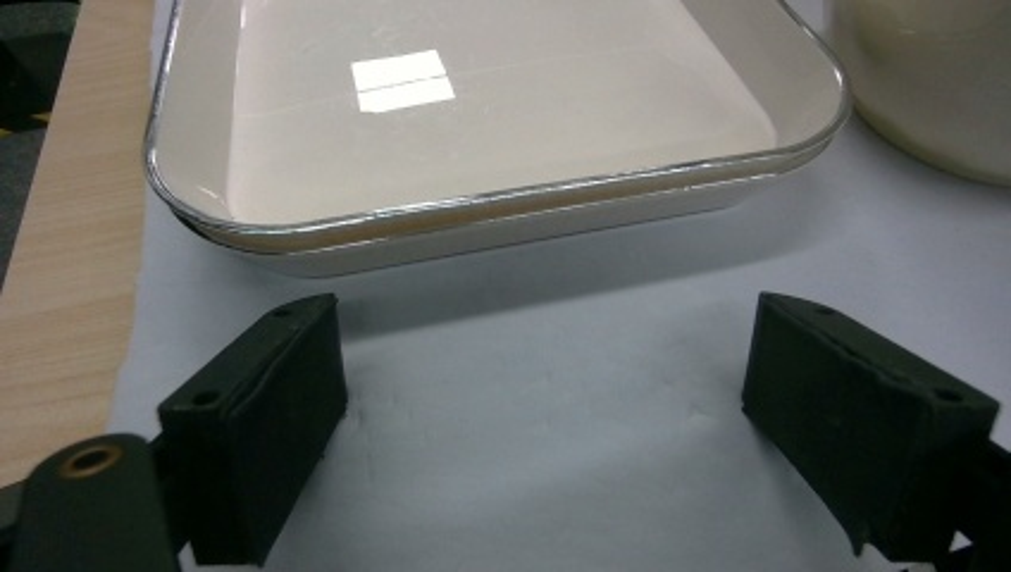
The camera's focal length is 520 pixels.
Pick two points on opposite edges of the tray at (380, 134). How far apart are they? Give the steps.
Real size ≈ 13.6 cm
Edge pixels: (149, 138), (828, 138)
Size in the image = 828 − 149 = 679 px
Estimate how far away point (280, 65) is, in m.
0.147
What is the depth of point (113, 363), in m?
0.121
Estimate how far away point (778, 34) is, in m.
0.130
